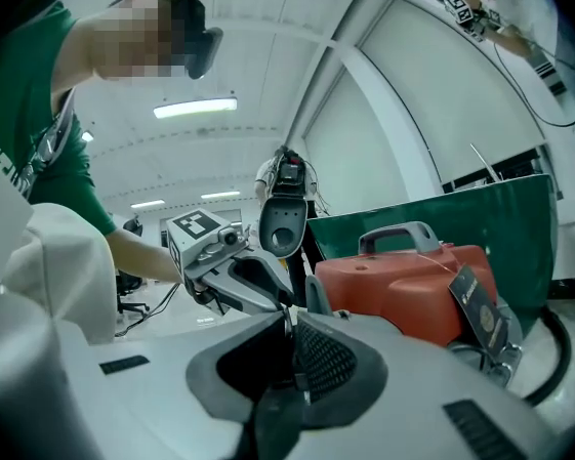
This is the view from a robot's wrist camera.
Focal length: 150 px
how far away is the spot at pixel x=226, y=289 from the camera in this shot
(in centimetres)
16.1 centimetres
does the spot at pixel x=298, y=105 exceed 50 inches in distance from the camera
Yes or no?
Yes
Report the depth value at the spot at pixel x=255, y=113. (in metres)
2.324 metres
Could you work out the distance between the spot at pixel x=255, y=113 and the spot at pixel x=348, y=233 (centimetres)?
277.7 centimetres
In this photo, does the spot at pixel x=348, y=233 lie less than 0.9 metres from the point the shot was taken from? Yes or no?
Yes
